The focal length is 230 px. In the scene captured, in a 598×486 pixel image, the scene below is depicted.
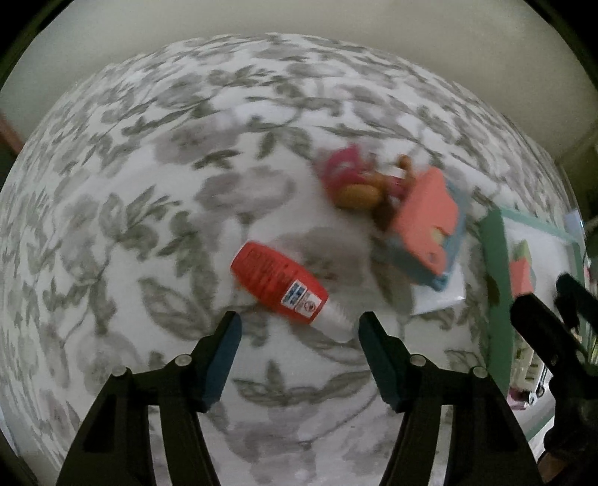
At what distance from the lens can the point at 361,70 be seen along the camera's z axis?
20.9 cm

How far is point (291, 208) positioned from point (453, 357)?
0.517 ft

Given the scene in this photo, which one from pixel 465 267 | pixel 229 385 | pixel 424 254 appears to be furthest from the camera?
pixel 465 267

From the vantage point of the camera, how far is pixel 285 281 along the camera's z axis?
0.11 metres

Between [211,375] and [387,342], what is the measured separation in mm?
73

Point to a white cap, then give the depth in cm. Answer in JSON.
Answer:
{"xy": [334, 321], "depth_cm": 11.9}

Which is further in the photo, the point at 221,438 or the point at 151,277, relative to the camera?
the point at 151,277

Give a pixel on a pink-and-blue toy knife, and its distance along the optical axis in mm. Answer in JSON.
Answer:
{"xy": [428, 228], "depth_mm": 99}

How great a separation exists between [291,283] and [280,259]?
14 millimetres

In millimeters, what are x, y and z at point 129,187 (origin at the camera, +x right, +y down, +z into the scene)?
(-136, -56, 143)

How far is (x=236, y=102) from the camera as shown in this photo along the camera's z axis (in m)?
0.17

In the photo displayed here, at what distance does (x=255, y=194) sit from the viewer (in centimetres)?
14.8

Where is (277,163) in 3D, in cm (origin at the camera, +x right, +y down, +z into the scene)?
(-1.5, -6.8, 15.6)

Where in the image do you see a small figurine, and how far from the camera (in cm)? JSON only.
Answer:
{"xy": [358, 179], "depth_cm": 12.2}

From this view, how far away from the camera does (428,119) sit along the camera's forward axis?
189mm

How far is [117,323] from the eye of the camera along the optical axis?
116 mm

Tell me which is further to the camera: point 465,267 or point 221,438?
point 465,267

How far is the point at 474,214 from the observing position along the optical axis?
161 millimetres

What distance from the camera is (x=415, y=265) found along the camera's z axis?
3.80 inches

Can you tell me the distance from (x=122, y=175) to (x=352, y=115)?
0.21 m
